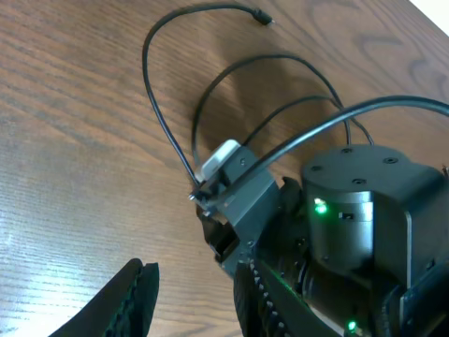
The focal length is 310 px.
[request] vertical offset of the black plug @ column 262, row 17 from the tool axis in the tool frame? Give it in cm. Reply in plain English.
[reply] The up/down move of the end effector in its own frame that lines it up with the black plug @ column 262, row 17 is 7.6 cm up.
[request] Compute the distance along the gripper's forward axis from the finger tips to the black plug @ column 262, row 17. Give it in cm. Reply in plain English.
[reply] Along where the gripper points, the separation between its tips and the black plug @ column 262, row 17 is 32.9 cm.
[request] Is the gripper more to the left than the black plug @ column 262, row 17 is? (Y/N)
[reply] Y.
